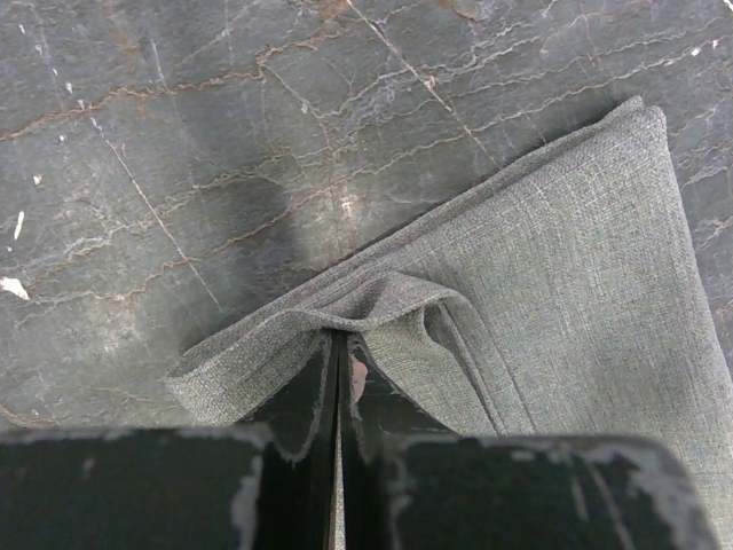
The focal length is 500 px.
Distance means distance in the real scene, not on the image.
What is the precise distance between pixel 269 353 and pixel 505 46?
11.3 centimetres

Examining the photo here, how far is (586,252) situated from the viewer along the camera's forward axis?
0.17 m

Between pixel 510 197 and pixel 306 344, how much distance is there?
77 mm

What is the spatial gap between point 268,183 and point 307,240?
0.065 ft

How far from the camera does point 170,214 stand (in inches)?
5.25

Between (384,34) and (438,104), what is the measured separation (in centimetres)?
2.4

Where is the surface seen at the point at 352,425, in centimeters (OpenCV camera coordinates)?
(-0.2, 2.4, 7.8)

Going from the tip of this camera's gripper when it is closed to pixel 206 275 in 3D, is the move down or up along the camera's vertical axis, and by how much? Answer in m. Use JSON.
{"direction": "up", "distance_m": 0.019}

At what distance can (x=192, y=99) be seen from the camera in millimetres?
126

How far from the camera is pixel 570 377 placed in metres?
0.18

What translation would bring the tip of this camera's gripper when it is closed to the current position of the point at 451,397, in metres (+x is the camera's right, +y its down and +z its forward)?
(0.038, 0.023, 0.024)

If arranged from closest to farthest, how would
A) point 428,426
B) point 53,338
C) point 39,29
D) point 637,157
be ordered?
point 428,426 < point 39,29 < point 53,338 < point 637,157

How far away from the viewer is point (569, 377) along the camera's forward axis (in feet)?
0.60

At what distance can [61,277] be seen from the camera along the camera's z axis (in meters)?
0.13

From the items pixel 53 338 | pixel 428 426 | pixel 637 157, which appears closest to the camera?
pixel 428 426

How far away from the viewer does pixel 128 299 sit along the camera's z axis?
137mm

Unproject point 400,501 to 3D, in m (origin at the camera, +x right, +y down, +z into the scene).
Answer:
(0.002, 0.014, 0.032)

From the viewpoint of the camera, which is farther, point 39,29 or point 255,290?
point 255,290

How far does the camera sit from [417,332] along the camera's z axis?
0.524 ft

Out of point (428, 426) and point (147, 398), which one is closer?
point (428, 426)

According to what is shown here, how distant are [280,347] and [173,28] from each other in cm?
9.0

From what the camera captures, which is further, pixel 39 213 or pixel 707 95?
pixel 707 95

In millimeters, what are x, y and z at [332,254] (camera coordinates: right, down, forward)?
(-10, -6, 149)

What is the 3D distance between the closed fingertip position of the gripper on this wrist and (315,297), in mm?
14

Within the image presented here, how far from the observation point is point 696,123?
0.17 m

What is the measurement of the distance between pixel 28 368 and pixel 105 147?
0.07 m

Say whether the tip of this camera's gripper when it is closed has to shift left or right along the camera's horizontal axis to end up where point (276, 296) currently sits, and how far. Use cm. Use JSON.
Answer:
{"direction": "left", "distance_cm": 1.9}
